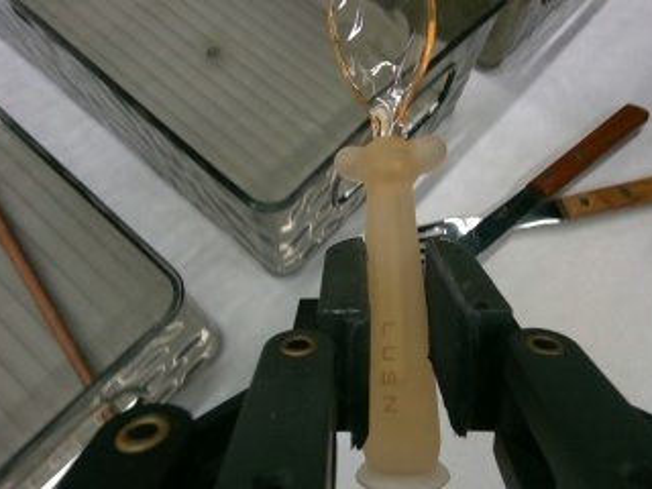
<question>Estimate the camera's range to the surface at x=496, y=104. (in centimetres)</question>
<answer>About 26.2 centimetres</answer>
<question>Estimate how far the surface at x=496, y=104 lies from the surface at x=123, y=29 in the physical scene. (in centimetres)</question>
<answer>About 22.9 centimetres</answer>
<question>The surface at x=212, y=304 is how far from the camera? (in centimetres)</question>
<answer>About 21.2 centimetres</answer>
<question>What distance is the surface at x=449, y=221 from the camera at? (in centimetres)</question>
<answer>About 23.1 centimetres</answer>
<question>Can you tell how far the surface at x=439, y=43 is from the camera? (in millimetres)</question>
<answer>About 236 millimetres</answer>
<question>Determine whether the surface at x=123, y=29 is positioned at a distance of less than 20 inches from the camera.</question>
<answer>Yes</answer>
